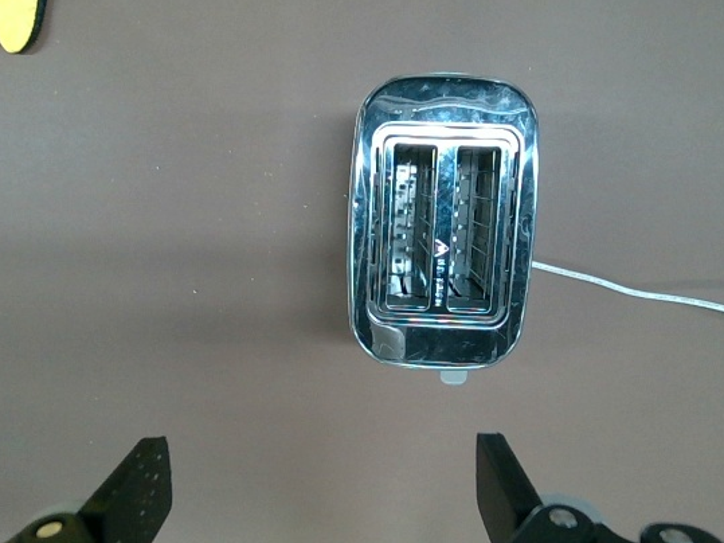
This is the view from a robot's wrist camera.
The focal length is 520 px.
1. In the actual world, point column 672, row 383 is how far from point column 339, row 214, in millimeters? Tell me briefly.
The distance is about 453 millimeters.
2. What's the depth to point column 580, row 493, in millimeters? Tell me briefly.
It's about 663 millimeters away.
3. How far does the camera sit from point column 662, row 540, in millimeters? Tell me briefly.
The camera is 97 millimeters from point column 662, row 540.
